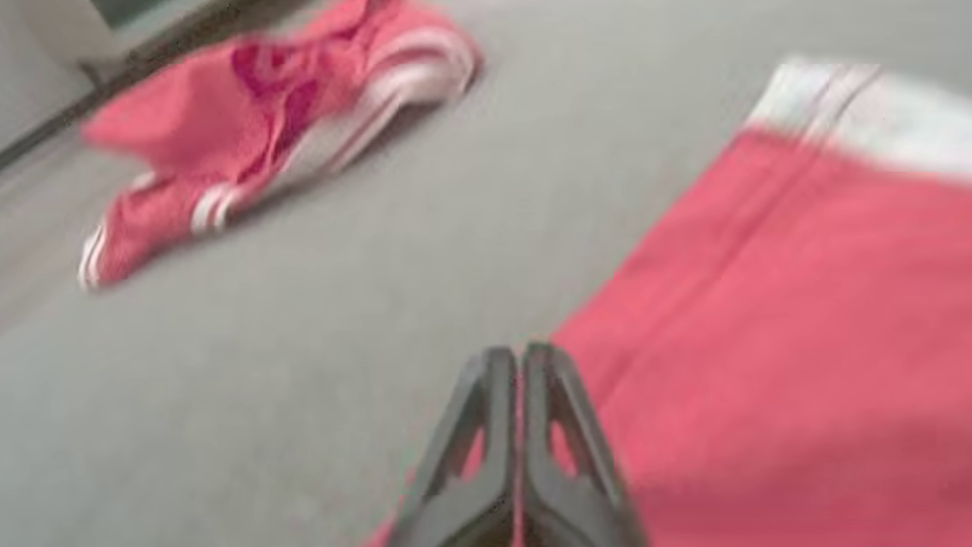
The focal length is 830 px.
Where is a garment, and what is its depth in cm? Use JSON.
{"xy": [263, 110], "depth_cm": 39.0}
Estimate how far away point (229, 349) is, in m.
0.302
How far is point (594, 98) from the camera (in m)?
0.338
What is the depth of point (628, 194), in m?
0.271
